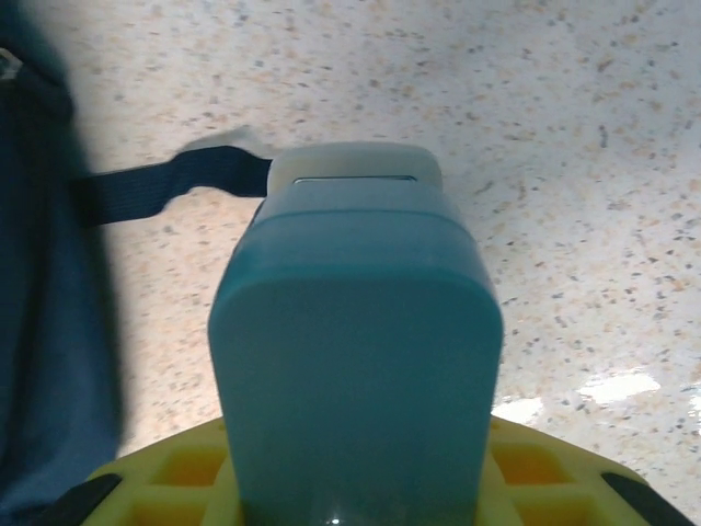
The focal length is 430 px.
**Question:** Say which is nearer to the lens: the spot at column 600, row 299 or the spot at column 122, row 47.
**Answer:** the spot at column 600, row 299

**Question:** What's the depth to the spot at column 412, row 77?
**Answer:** approx. 0.167 m

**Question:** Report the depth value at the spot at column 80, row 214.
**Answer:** approx. 0.222 m

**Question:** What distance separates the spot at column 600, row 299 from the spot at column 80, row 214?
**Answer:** approx. 0.247 m

